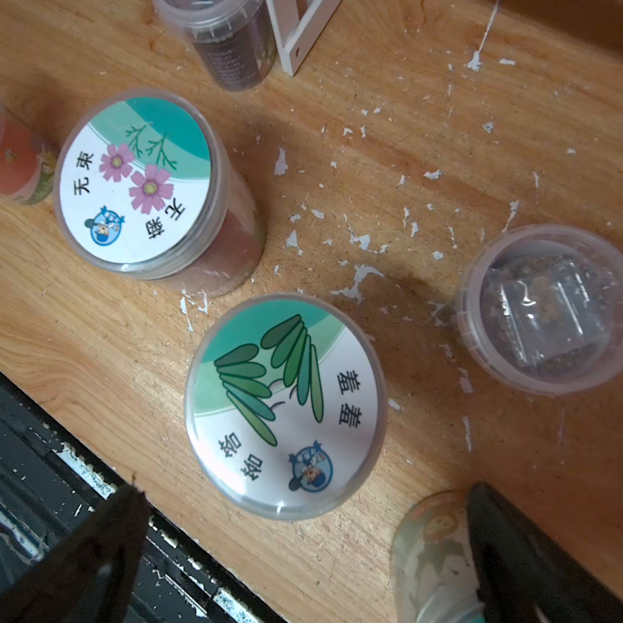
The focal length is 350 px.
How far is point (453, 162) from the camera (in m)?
0.227
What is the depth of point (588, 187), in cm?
21.2
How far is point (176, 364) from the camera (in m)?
0.240
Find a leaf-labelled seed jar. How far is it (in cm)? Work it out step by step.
Position in the image: (283, 406)
Opposite edges: (185, 395), (386, 417)
Size in the image = √((386 − 185)² + (417 − 395)²) = 202 px
True size ≈ 8.2 cm
Depth = focal length × true size / size in the image = 350 × 8.2 / 202 = 14.2 cm
